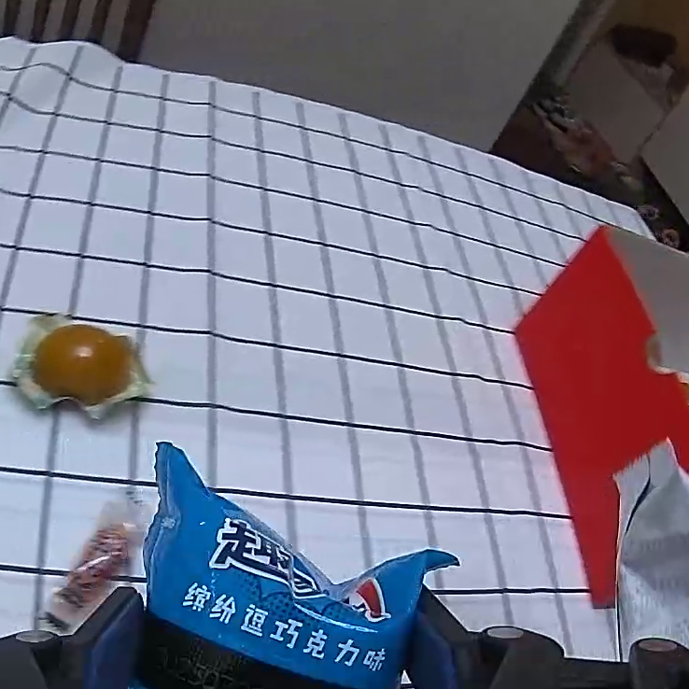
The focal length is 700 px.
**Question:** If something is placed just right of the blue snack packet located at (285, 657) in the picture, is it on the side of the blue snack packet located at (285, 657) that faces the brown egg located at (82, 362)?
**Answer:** no

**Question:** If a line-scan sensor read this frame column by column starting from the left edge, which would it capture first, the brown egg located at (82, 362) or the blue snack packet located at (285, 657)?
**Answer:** the brown egg

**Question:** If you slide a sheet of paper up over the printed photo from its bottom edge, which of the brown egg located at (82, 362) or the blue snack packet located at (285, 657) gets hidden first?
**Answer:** the blue snack packet

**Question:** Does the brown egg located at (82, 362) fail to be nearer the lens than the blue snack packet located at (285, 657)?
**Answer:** yes

